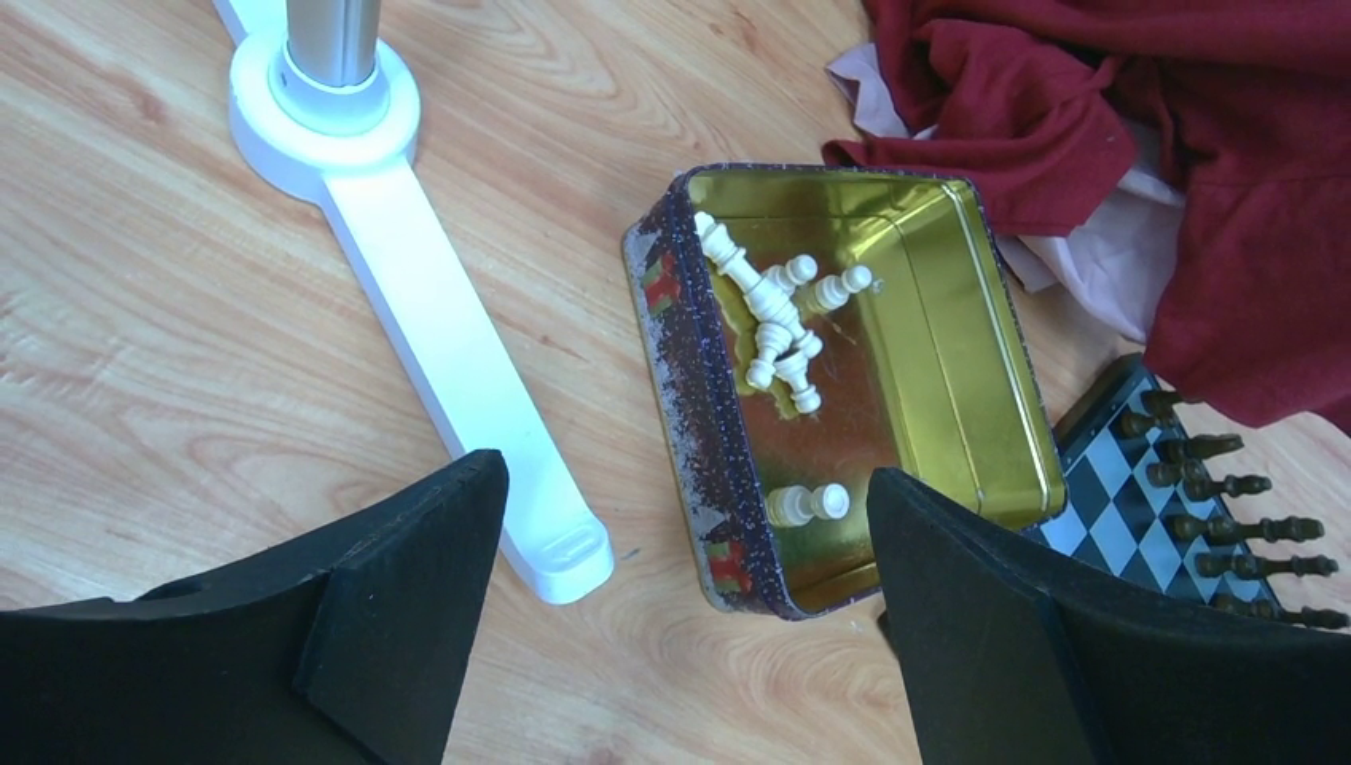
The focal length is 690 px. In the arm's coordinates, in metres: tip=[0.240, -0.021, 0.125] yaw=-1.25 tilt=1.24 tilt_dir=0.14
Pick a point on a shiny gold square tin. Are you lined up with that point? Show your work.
Shiny gold square tin: pixel (921, 367)
Going straight down, the gripper lands at: (550, 523)
Offset right in the picture ~ 0.194 m
Offset up in the picture ~ 0.097 m
Picture right, in the arm's axes = (cos(yaw), sin(yaw)) = (cos(-1.25), sin(-1.25)) = (0.315, -0.949)
Picture up, in the arm's axes = (-sin(yaw), cos(yaw)) = (0.949, 0.315)
Move = offset right * picture right + offset up * picture up = 0.194 * (0.315, -0.949) + 0.097 * (0.949, 0.315) = (0.153, -0.154) m
New position = tip + move = (0.240, -0.021) + (0.153, -0.154) = (0.393, -0.175) m
Distance to move = sqrt(0.153**2 + (-0.154)**2) = 0.217 m
Lined up (within 0.02 m)? 0.217 >= 0.02, so no
